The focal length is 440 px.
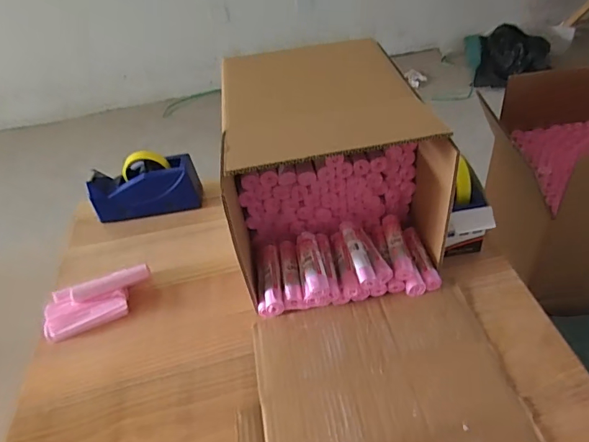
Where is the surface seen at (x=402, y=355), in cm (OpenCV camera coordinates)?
(15.3, 19.0, 60.5)

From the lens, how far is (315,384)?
59.3 cm

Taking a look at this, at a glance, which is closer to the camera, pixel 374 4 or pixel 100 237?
pixel 100 237

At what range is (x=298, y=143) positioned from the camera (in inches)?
21.43

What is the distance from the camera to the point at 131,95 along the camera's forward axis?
2.315m

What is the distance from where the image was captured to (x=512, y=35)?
7.293ft

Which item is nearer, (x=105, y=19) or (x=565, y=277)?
(x=565, y=277)

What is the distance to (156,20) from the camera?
2.263 meters

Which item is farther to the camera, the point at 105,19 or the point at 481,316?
the point at 105,19

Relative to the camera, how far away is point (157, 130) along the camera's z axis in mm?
2210

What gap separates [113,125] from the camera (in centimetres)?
212.8

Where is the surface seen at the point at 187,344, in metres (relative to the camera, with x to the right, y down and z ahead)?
(-0.158, 0.186, 0.668)

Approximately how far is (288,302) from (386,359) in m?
0.163

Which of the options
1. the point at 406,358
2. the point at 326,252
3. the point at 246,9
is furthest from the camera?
the point at 246,9

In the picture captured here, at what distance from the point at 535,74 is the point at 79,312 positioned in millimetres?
968

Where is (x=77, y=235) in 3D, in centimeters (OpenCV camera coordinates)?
(-43.0, 2.9, 90.7)

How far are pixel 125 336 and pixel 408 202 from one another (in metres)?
0.509

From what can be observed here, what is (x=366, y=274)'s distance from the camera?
0.645 metres

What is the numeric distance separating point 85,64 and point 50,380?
1.997 metres

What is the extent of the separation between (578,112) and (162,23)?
2.003 m

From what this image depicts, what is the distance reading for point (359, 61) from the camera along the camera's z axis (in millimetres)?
730

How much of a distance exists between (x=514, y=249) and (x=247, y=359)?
1.993 ft

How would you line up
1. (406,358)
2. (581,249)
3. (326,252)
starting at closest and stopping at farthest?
(406,358) → (326,252) → (581,249)
